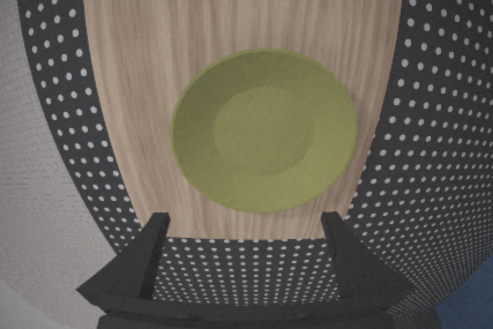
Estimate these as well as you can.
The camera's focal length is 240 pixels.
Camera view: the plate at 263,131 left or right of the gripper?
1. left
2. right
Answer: 2
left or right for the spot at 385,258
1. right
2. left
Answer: 1
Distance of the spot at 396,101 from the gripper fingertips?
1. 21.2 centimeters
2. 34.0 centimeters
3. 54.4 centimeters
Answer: 1
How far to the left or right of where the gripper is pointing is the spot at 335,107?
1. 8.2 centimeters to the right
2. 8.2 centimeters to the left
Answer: 1
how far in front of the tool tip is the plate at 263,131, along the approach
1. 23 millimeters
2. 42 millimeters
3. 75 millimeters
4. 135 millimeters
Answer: 4
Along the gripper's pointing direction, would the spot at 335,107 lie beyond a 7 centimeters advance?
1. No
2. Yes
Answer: 2
